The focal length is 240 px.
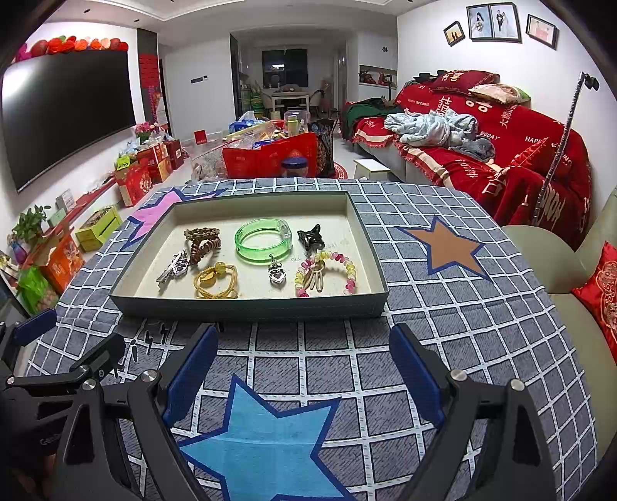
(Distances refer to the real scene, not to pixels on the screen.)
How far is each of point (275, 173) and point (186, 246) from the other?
0.544m

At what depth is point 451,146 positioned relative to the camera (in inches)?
44.57

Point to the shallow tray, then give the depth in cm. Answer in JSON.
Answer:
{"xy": [246, 306], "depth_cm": 19.8}

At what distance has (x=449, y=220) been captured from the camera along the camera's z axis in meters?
0.351

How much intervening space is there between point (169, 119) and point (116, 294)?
16.644 feet

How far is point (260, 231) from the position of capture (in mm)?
326

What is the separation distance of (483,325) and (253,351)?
239mm

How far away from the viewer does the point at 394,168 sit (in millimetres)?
1594

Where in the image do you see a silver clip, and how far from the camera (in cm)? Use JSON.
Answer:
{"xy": [172, 266], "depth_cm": 26.4}

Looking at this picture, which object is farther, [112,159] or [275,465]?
[112,159]

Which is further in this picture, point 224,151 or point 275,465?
point 224,151

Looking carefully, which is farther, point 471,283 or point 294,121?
point 294,121

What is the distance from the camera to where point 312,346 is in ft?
0.644

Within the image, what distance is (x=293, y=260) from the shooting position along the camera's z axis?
0.913 feet

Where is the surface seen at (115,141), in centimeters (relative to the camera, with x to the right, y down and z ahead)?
(-214.0, -139.5, 180.2)

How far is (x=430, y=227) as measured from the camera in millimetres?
338

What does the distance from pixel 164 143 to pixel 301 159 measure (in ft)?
7.633

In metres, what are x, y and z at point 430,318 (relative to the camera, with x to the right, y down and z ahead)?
(0.129, 0.056, 0.210)

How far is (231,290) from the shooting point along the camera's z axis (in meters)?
0.235
